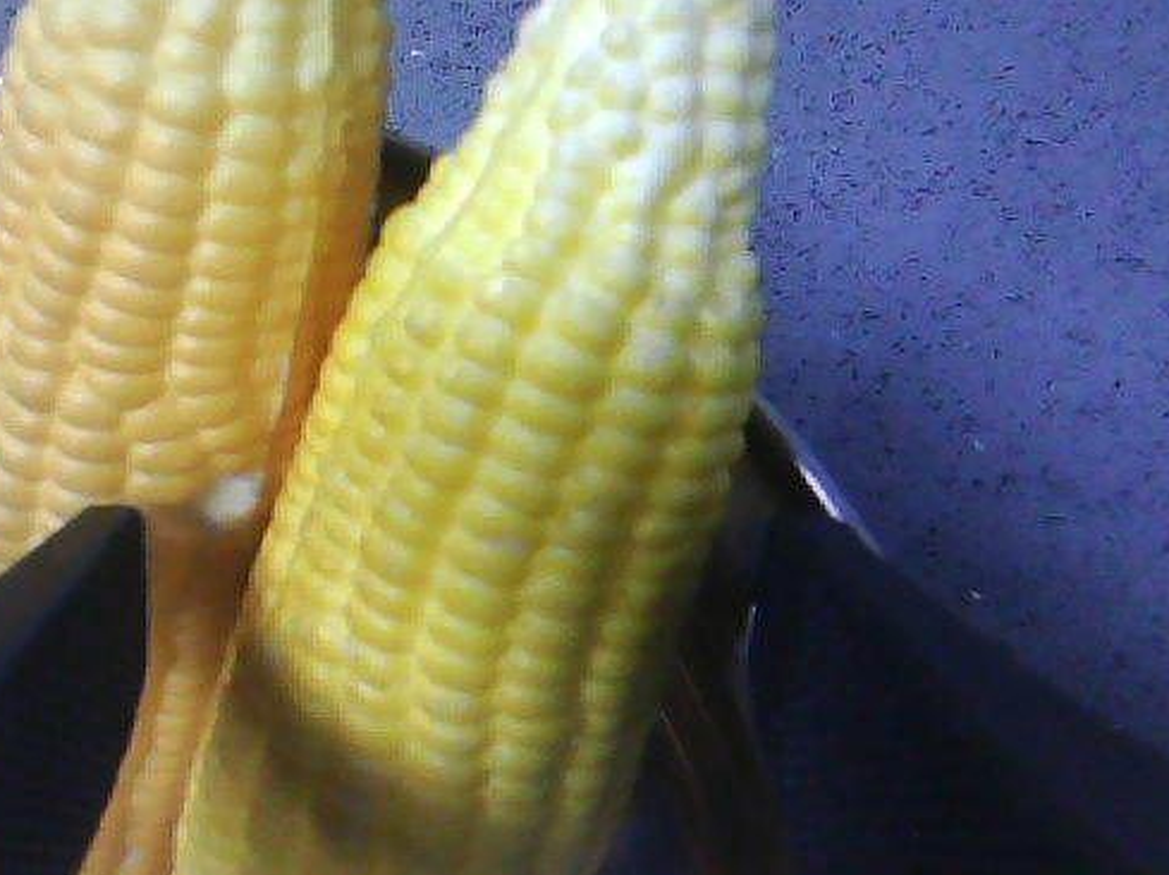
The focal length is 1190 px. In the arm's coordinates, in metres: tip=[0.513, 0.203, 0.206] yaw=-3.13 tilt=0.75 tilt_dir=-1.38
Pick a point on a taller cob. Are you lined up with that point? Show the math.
Taller cob: at (178, 223)
Going straight down, the gripper lands at: (460, 594)
Gap right in the image ≈ -0.024 m
Gap up in the image ≈ 0.030 m
Image right, in the arm's axes = (cos(yaw), sin(yaw)) = (cos(-3.13), sin(-3.13)) = (-1.000, -0.012)
Image up, in the arm's axes = (-sin(yaw), cos(yaw)) = (0.012, -1.000)
Move = gap right · image right + gap up · image up = -0.024 · (-1.000, -0.012) + 0.030 · (0.012, -1.000) = (0.024, -0.030) m
New position = tip + move = (0.513, 0.203) + (0.024, -0.030) = (0.537, 0.173) m
Length of the move = √(0.024² + (-0.030)²) = 0.038 m
Lined up (within 0.02 m)? 0.038 ≥ 0.02, so no
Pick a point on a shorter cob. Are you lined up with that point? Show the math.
Shorter cob: at (524, 460)
Going straight down, the gripper lands at: (460, 594)
Gap right in the image ≈ 0.008 m
Gap up in the image ≈ 0.008 m
Image right, in the arm's axes = (cos(yaw), sin(yaw)) = (cos(-3.13), sin(-3.13)) = (-1.000, -0.012)
Image up, in the arm's axes = (-sin(yaw), cos(yaw)) = (0.012, -1.000)
Move = gap right · image right + gap up · image up = 0.008 · (-1.000, -0.012) + 0.008 · (0.012, -1.000) = (-0.008, -0.008) m
New position = tip + move = (0.513, 0.203) + (-0.008, -0.008) = (0.505, 0.195) m
Length of the move = √((-0.008)² + (-0.008)²) = 0.011 m
Lined up (within 0.02 m)? 0.011 < 0.02, so yes
